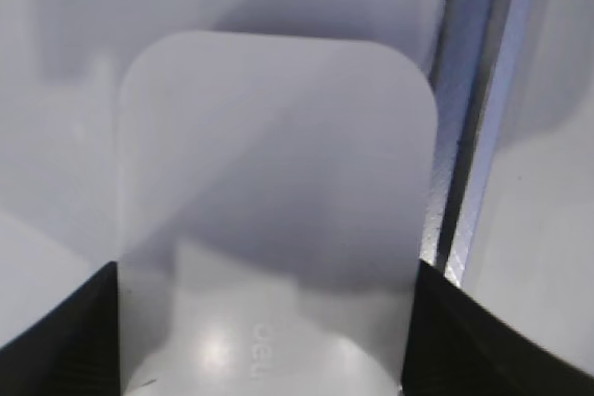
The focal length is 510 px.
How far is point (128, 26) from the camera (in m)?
0.124
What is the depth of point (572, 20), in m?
0.130
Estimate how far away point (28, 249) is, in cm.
14.3
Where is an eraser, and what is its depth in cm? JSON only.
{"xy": [275, 193], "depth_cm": 10.1}
